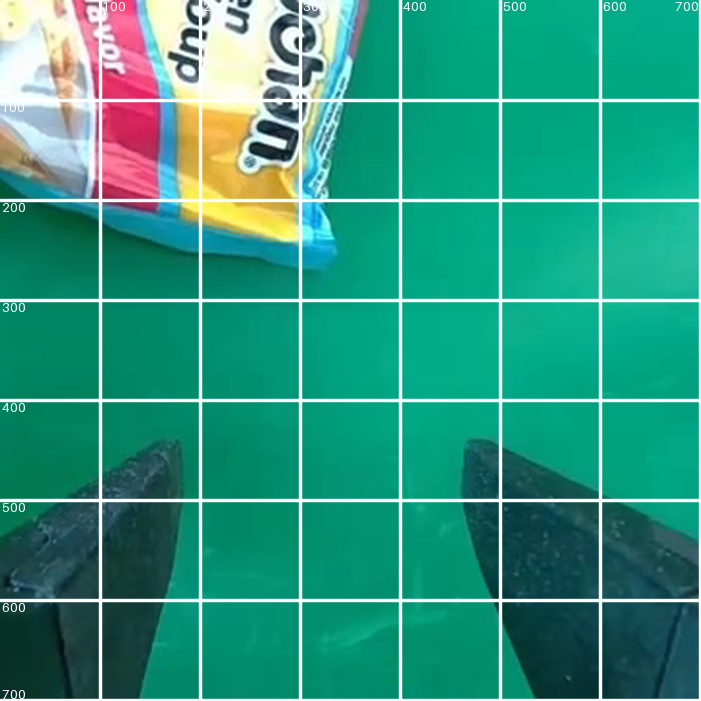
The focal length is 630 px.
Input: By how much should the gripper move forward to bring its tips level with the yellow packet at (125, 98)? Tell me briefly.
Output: 5.5 cm in the pointing direction.
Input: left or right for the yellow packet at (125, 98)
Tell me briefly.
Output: left
